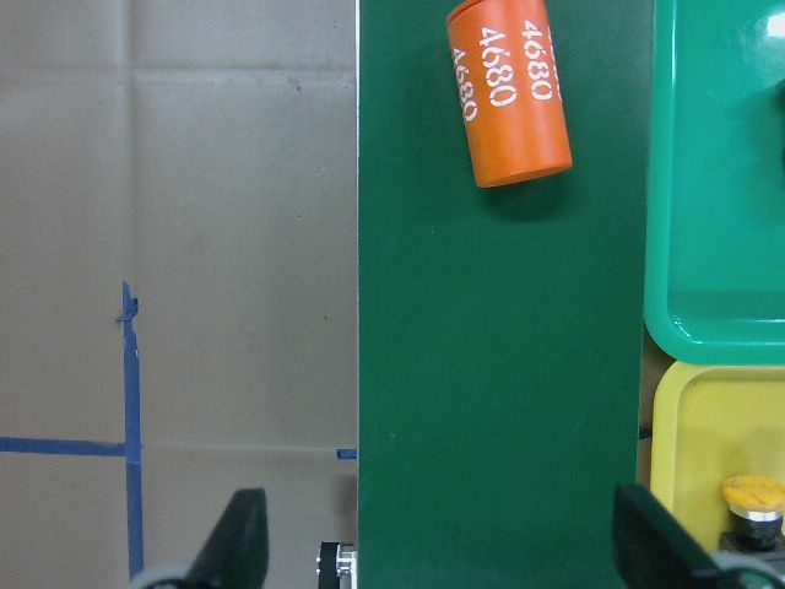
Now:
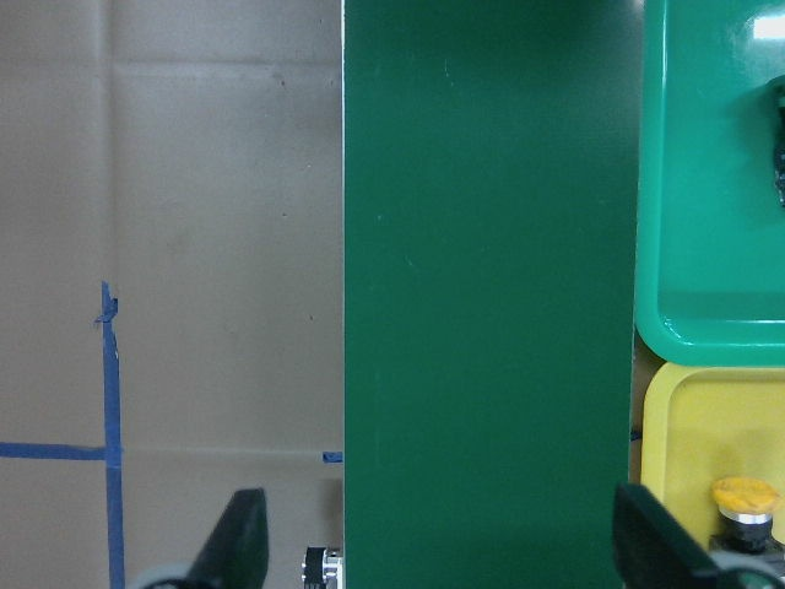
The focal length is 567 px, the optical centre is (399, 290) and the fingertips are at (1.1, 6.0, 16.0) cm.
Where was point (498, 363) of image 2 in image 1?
[508, 365]
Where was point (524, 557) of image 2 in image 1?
[532, 557]
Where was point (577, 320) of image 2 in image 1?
[586, 321]
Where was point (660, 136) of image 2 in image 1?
[670, 137]
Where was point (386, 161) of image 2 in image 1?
[400, 165]
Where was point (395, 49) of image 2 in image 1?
[409, 53]
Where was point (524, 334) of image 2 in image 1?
[534, 336]
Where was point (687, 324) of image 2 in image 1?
[696, 323]
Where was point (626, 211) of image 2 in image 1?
[635, 212]
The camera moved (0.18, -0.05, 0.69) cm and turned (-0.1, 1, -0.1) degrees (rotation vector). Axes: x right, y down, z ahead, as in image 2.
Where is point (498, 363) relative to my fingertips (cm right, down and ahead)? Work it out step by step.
Match in image 1: (508, 365)
Lens distortion: small
Without the rotation = (508, 365) rotated by (0.1, -1, 0.1) degrees = (498, 364)
Shift in y = 364 − 363 = 1 px, too small to triangulate
Depth ≈ 29.1 cm
Right of the camera = (x − centre x) × depth / focal length = (498 − 399) × 29.1 / 567 = 5.1 cm
Down from the camera = (y − centre y) × depth / focal length = (363 − 290) × 29.1 / 567 = 3.7 cm
Offset = (right, down, depth) − fingertips = (5.1, 3.7, 29.1) − (1.1, 6.0, 16.0) = (4.0, -2.3, 13.1) cm
Between the fingers? no
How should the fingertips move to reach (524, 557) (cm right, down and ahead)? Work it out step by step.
Match in image 1: (532, 557)
Lens distortion: small
Without the rotation = (532, 557) rotated by (0.1, -1, 0.1) degrees = (521, 555)
Shift in x = 521 − 524 = -3 px, too small to triangulate
Depth ≈ 29.9 cm
Right of the camera = (x − centre x) × depth / focal length = (524 − 399) × 29.9 / 567 = 6.6 cm
Down from the camera = (y − centre y) × depth / focal length = (557 − 290) × 29.9 / 567 = 14.1 cm
Offset = (right, down, depth) − fingertips = (6.6, 14.1, 29.9) − (1.1, 6.0, 16.0) = (5.5, 8.1, 13.9) cm
Between the fingers? no
